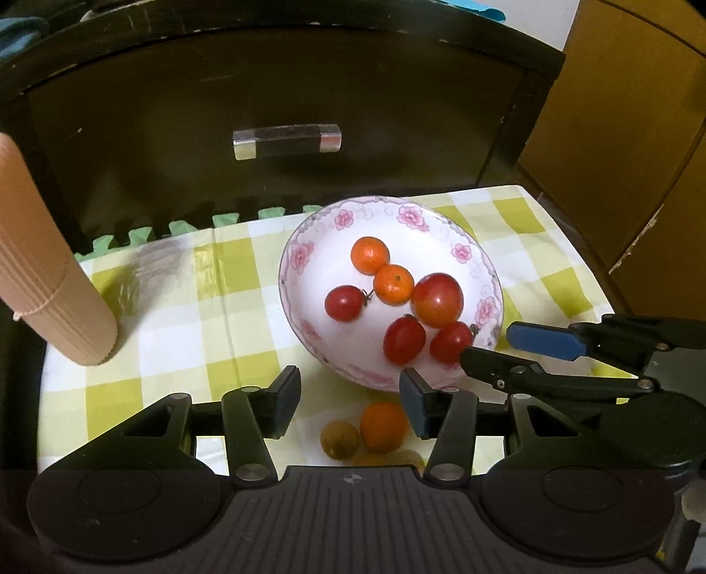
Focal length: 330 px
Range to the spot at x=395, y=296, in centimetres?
approximately 25.1 centimetres
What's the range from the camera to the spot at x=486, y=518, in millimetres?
approximately 47 millimetres
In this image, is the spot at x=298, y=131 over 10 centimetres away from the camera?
yes
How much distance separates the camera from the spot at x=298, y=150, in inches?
approximately 9.9 inches
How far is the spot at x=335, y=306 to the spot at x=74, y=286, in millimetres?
approximately 183 millimetres
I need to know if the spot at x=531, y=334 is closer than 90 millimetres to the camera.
no
